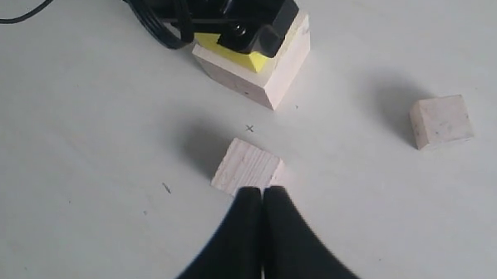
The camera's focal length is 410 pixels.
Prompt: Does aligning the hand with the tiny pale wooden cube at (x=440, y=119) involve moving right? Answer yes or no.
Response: Yes

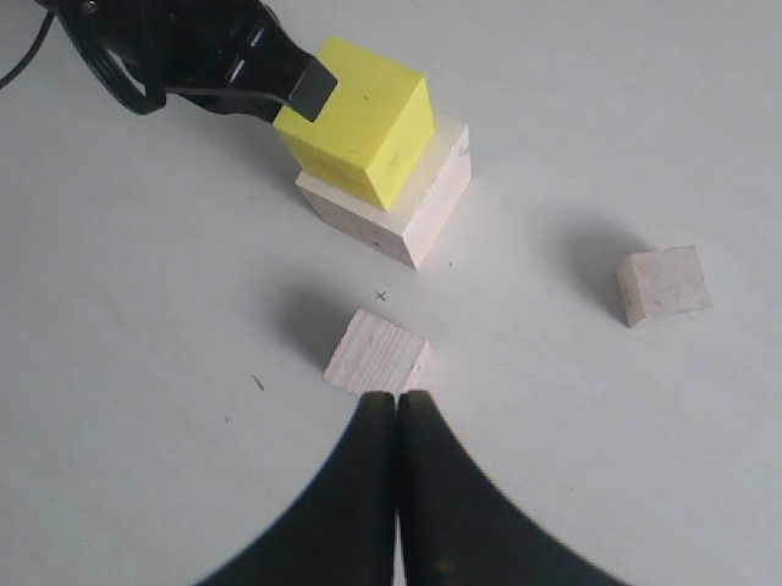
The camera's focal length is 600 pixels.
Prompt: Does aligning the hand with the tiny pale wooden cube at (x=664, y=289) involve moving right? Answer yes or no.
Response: Yes

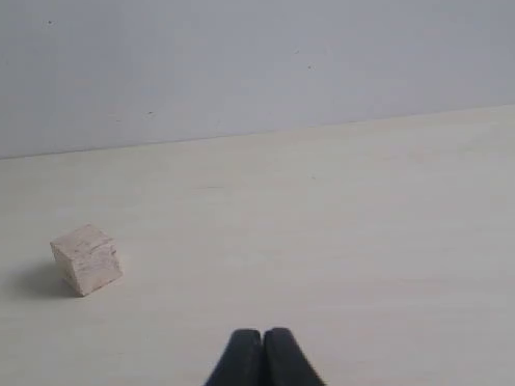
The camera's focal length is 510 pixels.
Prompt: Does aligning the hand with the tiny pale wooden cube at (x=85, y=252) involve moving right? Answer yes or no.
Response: No

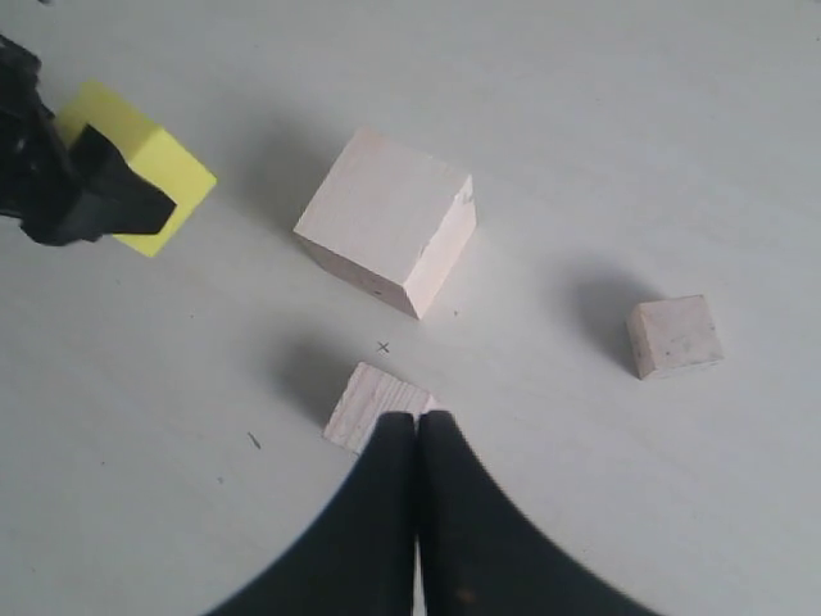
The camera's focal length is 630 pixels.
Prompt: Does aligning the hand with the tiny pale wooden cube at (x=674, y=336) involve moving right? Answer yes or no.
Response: Yes

